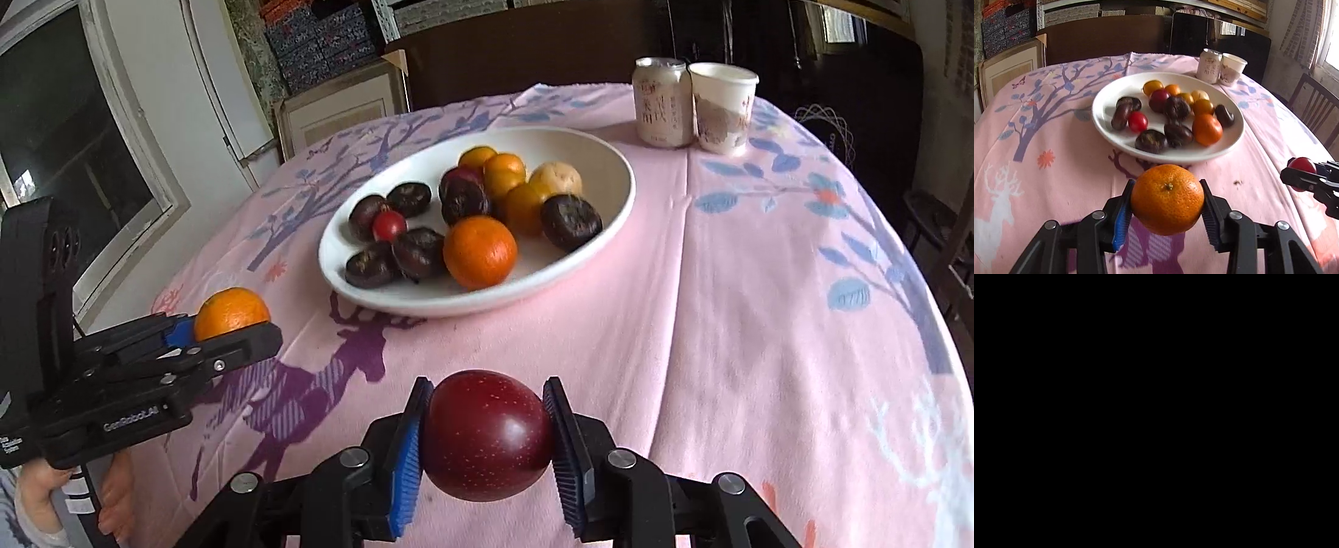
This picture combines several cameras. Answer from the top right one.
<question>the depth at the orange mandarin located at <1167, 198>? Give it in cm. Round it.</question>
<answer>9</answer>
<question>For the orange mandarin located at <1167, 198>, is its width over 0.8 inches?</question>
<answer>Yes</answer>
